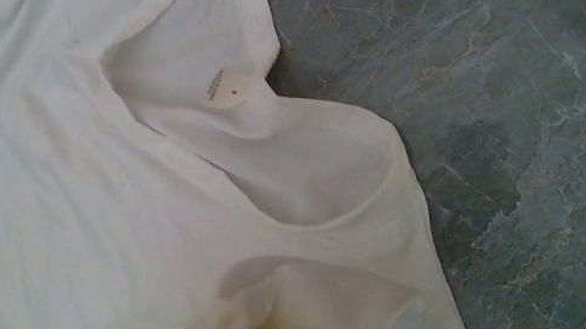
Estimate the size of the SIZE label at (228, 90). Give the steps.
Real size ≈ 2.1 cm
Endpoints: (220, 107), (237, 72)
Apparent size = sqrt((237 - 220)^2 + (107 - 72)^2) = 39 px
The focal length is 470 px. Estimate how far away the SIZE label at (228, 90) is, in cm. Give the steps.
Depth = focal length * real size / apparent size = 470 * 2.1 / 39 = 25.3 cm
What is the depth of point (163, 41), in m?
0.28
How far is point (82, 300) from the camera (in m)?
0.31
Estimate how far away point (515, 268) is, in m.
0.20
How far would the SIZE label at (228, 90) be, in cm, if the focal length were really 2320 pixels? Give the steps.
Depth = focal length * real size / apparent size = 2320 * 2.1 / 39 = 124.9 cm
